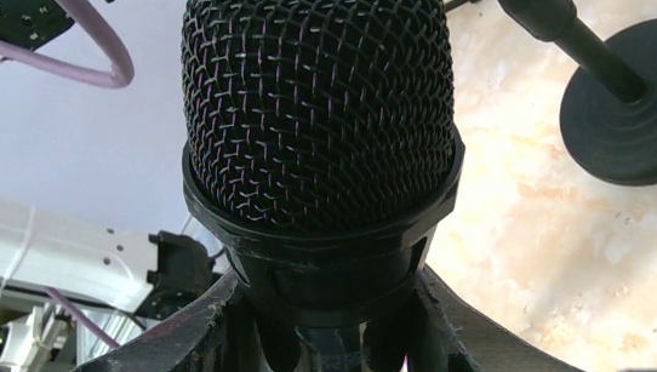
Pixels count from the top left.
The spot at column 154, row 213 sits 34 inches from the camera.
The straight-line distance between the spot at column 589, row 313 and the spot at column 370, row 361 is 10 inches.
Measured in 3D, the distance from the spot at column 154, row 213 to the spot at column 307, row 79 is 33 inches.
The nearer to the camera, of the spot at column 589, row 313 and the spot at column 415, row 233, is the spot at column 415, row 233.
